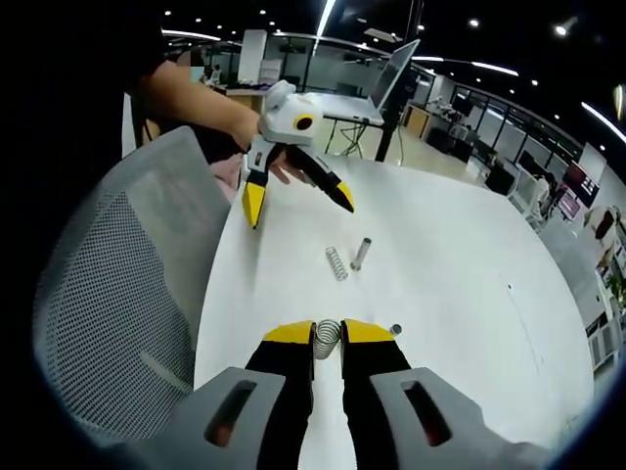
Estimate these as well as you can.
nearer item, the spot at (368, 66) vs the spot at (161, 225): The spot at (161, 225)
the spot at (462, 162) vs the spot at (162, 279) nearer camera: The spot at (162, 279)
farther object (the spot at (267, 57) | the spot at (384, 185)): The spot at (267, 57)
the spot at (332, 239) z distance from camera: 33.8 cm
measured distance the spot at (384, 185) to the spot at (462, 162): 518.6 cm
